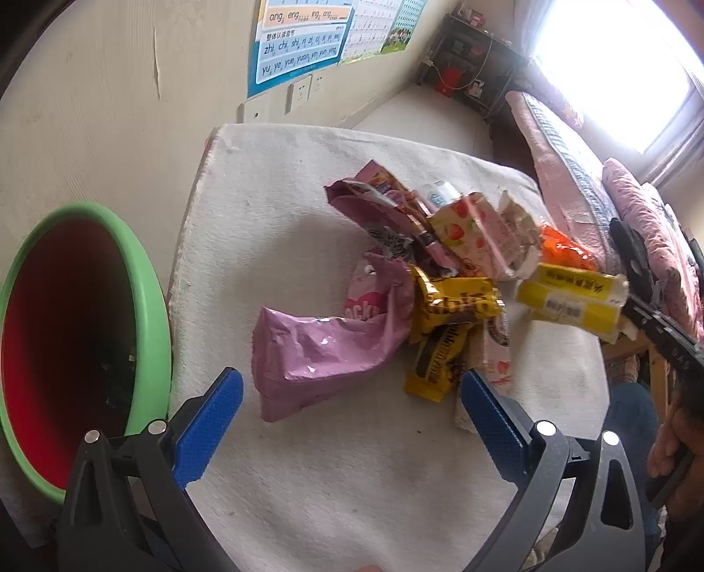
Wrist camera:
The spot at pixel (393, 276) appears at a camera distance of 19cm.
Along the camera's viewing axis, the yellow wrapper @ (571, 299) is 19cm out.
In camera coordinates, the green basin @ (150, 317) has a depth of 13cm.
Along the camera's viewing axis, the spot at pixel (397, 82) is 126cm out.
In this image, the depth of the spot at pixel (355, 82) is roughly 79cm.
